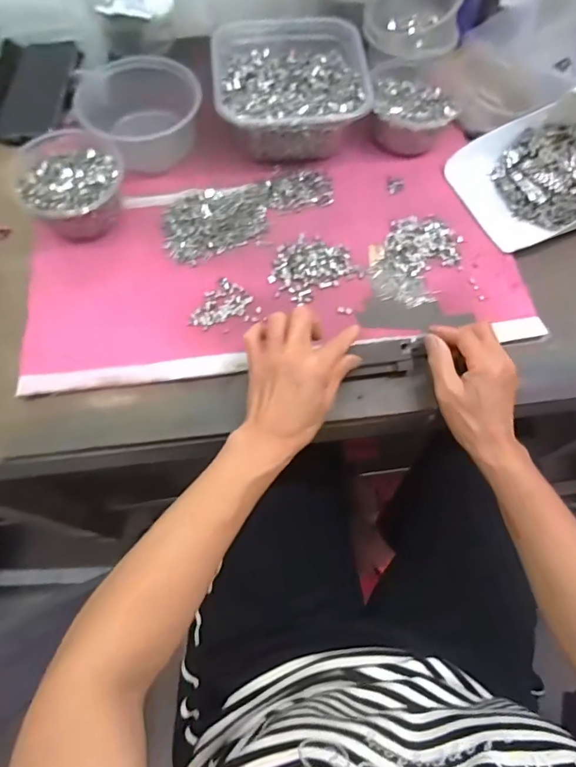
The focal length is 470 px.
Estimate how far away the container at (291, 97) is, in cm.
56.2
